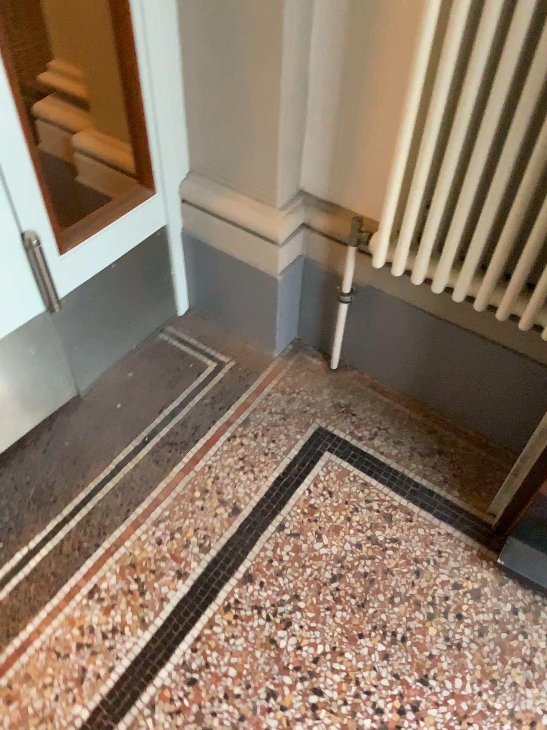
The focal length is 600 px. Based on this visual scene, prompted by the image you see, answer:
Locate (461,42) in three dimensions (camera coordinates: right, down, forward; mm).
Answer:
(299, -497, 955)

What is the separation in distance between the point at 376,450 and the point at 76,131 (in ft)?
3.88

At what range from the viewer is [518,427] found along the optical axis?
1.45m

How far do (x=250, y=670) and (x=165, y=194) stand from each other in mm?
1058

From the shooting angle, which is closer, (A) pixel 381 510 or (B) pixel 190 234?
(A) pixel 381 510

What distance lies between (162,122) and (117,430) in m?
0.74

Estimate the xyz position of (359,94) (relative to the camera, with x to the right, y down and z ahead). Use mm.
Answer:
(174, -528, 1212)

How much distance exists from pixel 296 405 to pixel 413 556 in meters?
0.47

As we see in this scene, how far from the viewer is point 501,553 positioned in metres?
1.28

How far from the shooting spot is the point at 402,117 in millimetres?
1080

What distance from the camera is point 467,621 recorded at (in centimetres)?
123

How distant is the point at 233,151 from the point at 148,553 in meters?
0.91

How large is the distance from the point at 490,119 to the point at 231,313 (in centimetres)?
89

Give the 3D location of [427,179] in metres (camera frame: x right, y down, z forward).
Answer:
(0.29, -0.33, 1.13)

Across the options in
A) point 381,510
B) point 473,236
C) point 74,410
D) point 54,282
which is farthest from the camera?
point 74,410

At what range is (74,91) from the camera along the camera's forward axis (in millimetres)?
1666

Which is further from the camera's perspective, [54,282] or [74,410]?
[74,410]

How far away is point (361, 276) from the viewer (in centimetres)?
145

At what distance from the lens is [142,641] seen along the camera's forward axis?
1.18 m

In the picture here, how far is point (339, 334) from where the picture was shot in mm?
1601

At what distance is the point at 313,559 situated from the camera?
4.27ft

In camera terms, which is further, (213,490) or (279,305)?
(279,305)

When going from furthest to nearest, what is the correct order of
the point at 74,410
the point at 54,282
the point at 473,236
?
the point at 74,410
the point at 54,282
the point at 473,236
